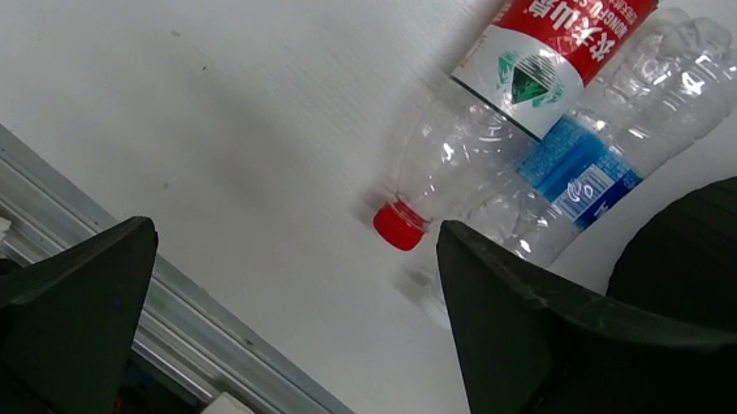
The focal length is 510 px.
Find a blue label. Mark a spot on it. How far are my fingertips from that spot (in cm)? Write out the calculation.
Where the fingertips would meet: pixel (293, 230), depth ≈ 14.9 cm
Blue label: pixel (577, 173), depth ≈ 28.0 cm
Ahead = object depth - fingertip depth = 28.0 - 14.9 = 13.1 cm
Right of the fingertips ≈ 15.2 cm
Down from the fingertips ≈ -1.6 cm
Straight-line distance = sqrt(ahead^2 + right^2 + down^2) = sqrt(13.1^2 + 15.2^2 + (-1.6)^2) = 20.1 cm
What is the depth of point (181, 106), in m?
0.344
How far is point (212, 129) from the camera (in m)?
0.347
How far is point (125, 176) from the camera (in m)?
0.362
